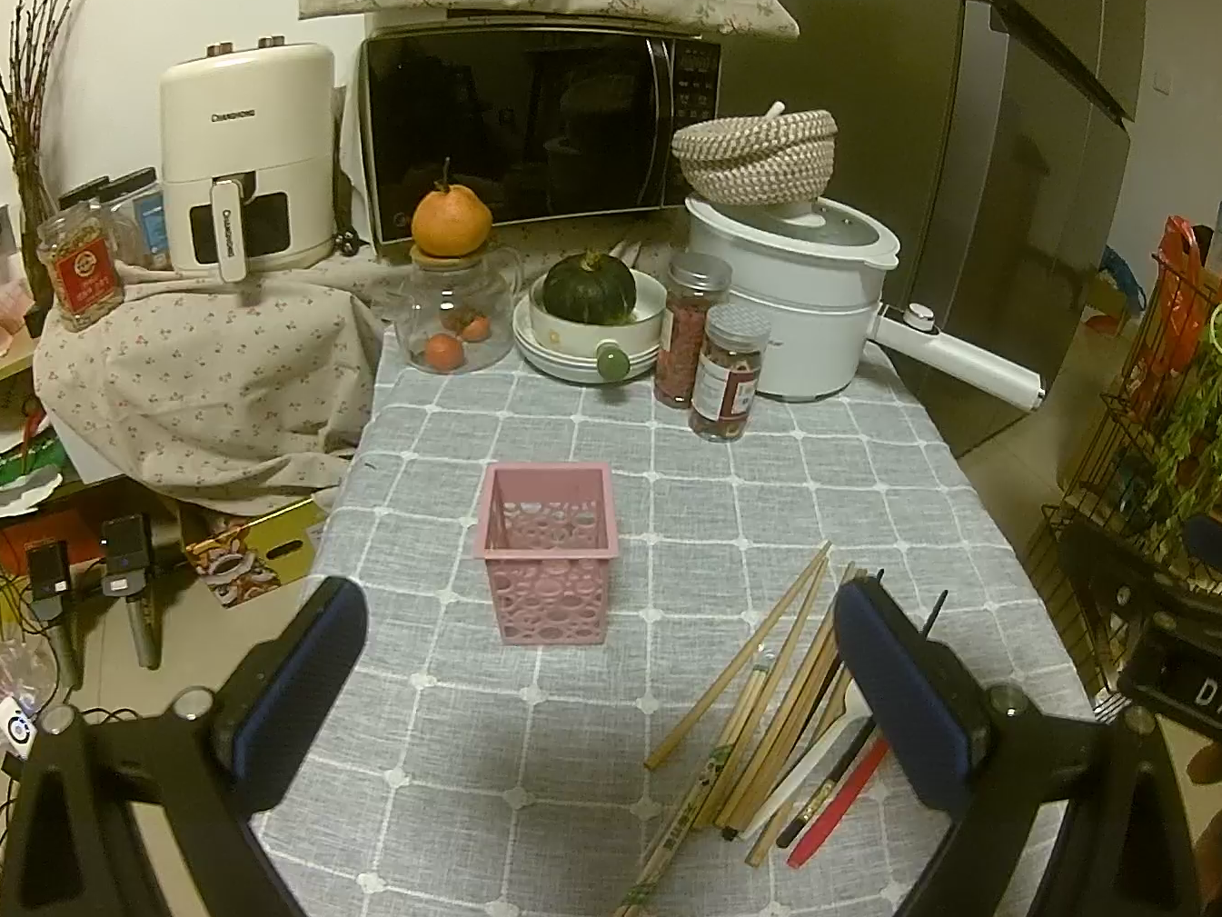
Would a hand coming straight in from the left edge of the frame pass the white spoon @ (821, 747)'s horizontal position before reaching the green squash @ (589, 288)'s?
=> No.
Suppose a depth sensor read the green squash @ (589, 288) as exactly as far away as the wooden chopstick @ (655, 760), and the reading for the wooden chopstick @ (655, 760) was accurate. Was the reading for the green squash @ (589, 288) too high or too low?
=> Too low.
